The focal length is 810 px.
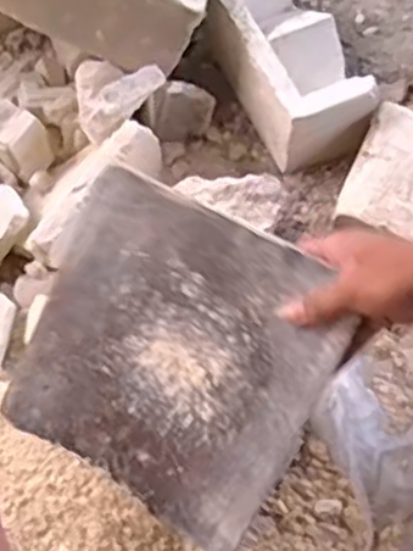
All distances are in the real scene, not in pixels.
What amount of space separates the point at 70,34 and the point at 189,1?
13.4cm

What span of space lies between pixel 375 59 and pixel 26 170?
0.413 m

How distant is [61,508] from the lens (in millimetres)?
636

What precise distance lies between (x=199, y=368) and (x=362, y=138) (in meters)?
0.356

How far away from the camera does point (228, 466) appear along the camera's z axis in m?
0.635

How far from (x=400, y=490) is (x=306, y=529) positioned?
0.096 m

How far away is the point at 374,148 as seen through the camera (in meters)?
0.822

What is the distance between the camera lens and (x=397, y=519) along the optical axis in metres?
0.707

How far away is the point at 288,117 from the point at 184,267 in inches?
9.24

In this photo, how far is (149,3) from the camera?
31.38 inches

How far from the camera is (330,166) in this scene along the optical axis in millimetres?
889

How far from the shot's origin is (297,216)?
86.9 centimetres

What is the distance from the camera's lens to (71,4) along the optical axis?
81.9cm

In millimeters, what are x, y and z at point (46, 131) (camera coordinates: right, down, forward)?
(-173, -155, 887)

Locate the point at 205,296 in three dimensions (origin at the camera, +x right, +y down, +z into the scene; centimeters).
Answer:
(-0.1, 1.8, 64.7)

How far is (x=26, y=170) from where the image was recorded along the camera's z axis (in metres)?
0.852

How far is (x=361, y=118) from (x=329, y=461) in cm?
35.6

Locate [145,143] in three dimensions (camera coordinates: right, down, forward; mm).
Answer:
(-61, -131, 820)
